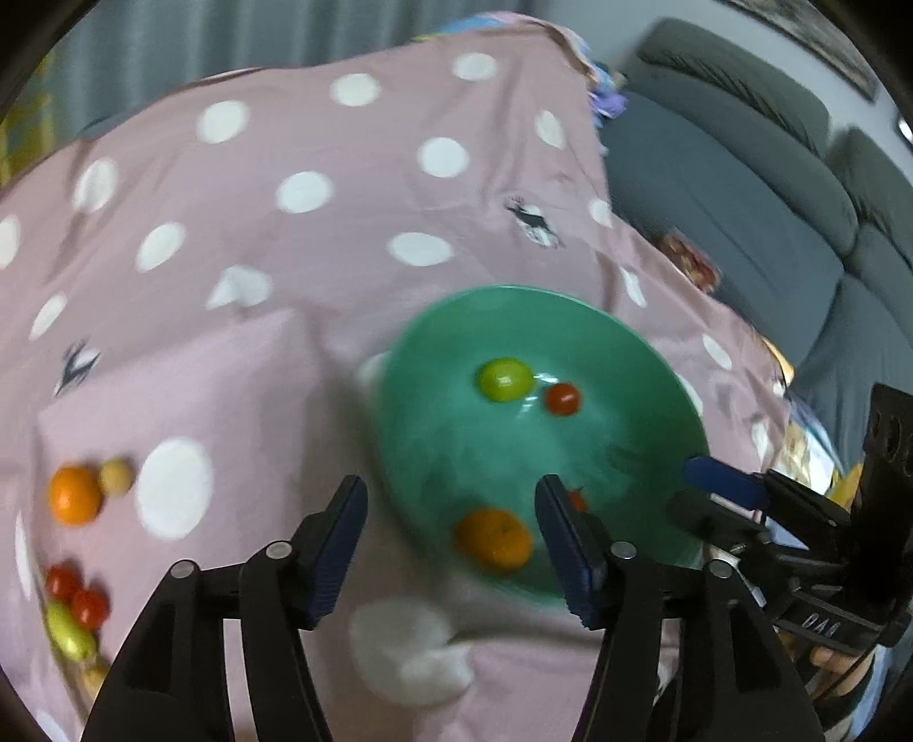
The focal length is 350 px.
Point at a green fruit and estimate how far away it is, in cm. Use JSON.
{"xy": [505, 379], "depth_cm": 25.2}
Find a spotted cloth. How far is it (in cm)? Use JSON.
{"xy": [214, 271], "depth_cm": 28.9}
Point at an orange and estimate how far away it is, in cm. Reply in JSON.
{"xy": [492, 537], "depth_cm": 17.0}
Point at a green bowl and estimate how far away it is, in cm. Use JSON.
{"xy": [457, 452], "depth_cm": 23.5}
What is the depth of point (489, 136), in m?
0.42
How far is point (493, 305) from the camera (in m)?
0.24
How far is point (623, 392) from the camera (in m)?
0.25
